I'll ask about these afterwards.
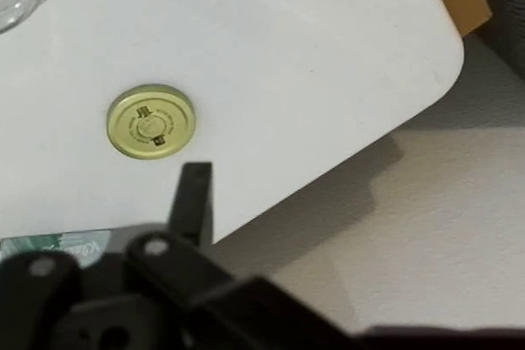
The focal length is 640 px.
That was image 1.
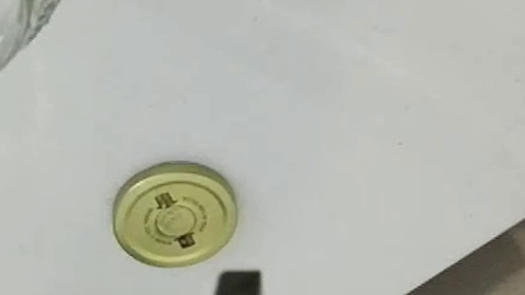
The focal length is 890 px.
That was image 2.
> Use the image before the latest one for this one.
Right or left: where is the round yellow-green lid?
left
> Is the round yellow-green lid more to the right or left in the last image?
left
